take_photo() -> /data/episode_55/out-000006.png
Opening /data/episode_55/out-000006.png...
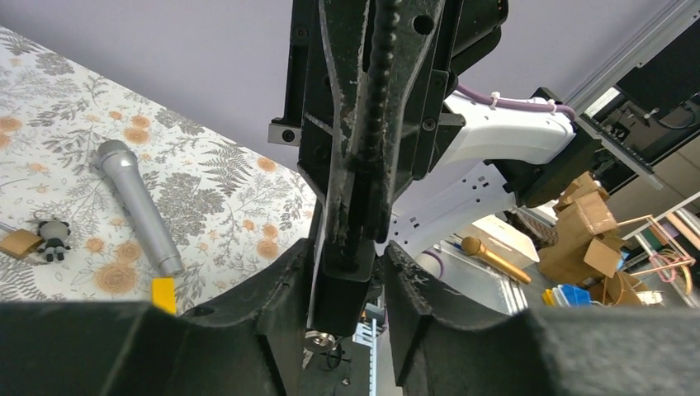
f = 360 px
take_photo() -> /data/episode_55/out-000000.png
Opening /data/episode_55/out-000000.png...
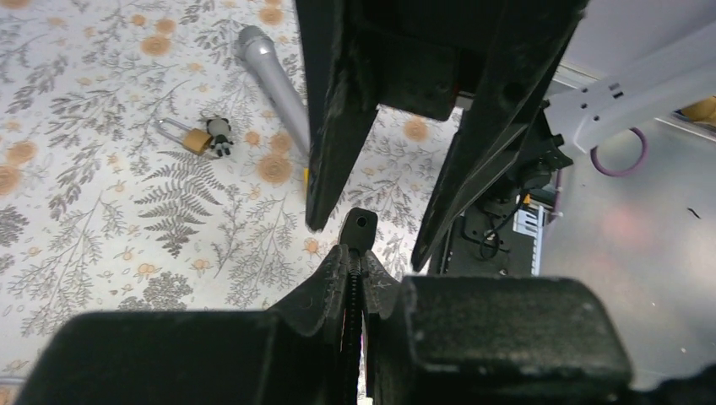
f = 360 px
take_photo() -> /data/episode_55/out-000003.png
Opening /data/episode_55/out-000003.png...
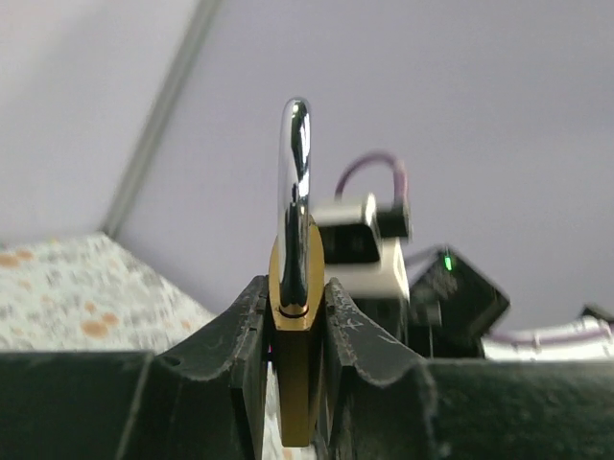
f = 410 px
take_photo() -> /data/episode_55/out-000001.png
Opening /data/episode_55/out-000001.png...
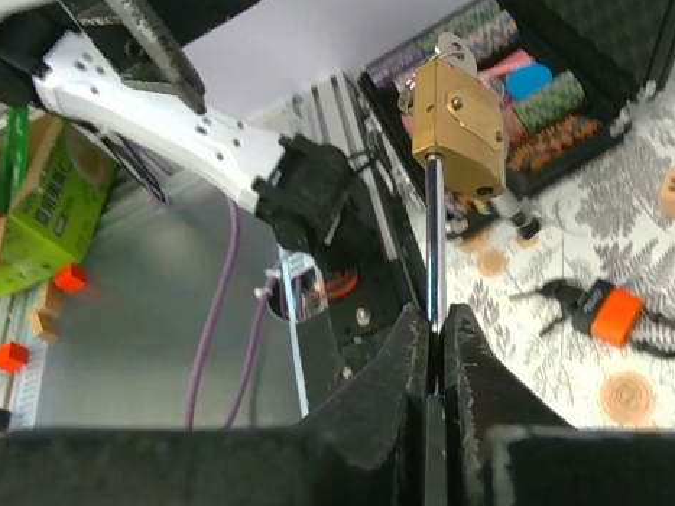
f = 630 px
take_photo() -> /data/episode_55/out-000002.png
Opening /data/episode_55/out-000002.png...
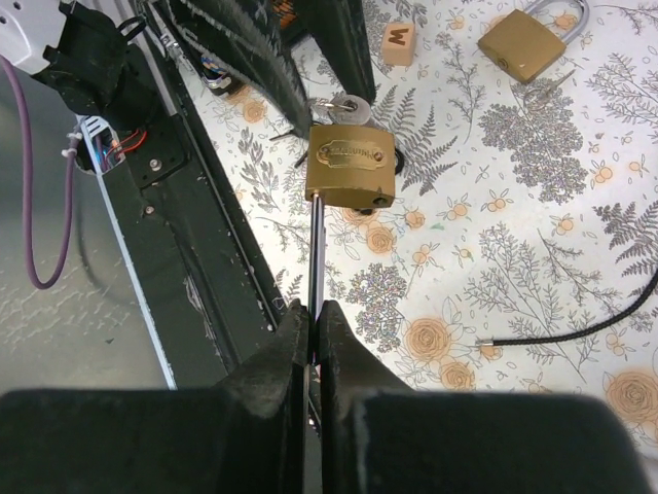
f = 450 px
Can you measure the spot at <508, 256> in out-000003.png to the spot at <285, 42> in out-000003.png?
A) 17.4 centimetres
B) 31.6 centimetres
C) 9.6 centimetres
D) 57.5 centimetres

D

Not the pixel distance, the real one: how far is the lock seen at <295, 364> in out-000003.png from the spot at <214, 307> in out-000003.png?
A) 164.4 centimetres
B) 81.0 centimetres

B

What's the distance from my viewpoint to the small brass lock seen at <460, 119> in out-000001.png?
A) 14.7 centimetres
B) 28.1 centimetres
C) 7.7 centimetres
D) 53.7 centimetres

A

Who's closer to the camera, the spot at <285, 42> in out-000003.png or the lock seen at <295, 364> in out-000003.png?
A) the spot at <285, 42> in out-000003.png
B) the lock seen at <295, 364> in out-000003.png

B

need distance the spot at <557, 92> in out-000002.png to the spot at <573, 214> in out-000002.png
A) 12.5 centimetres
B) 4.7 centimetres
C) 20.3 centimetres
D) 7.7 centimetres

A

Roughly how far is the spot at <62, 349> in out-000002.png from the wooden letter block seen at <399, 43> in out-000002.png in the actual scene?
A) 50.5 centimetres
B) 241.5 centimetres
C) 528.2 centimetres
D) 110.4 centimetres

A

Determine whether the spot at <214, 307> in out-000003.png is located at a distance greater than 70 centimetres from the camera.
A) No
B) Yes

B

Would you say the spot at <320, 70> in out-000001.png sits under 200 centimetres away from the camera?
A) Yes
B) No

A

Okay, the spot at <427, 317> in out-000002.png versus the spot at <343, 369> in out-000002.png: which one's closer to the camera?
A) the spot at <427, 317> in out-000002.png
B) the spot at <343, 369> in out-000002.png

B

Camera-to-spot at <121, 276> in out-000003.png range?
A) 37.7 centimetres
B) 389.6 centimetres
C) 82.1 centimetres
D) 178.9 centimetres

C

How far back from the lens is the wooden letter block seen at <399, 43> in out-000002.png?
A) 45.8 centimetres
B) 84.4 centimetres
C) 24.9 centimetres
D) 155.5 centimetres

A

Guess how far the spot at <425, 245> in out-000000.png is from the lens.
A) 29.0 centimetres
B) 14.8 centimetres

B

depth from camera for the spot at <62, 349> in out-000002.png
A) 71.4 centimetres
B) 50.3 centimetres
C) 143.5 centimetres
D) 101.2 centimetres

B

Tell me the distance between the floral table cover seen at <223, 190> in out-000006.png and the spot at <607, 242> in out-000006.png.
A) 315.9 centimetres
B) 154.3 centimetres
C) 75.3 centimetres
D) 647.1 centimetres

A

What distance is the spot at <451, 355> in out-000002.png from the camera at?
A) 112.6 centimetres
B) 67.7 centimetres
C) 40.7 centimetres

C

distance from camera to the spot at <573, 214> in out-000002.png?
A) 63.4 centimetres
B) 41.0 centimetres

B

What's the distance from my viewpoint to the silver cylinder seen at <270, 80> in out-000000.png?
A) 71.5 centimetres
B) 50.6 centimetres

B

